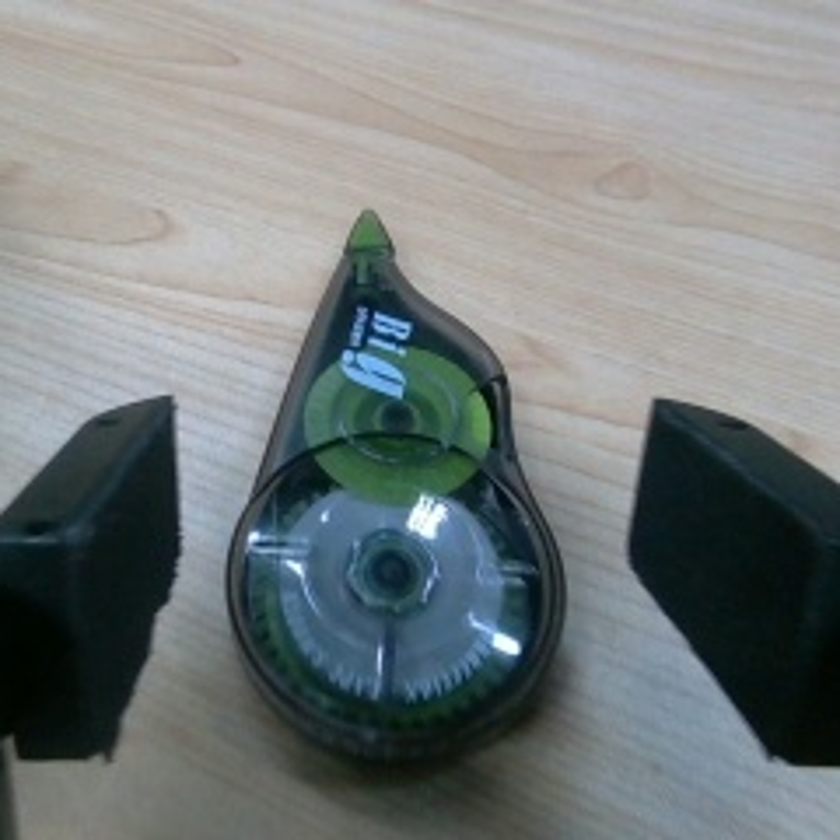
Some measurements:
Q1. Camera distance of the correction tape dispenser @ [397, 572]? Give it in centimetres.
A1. 11 centimetres

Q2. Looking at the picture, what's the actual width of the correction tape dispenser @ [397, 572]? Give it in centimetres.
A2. 5 centimetres

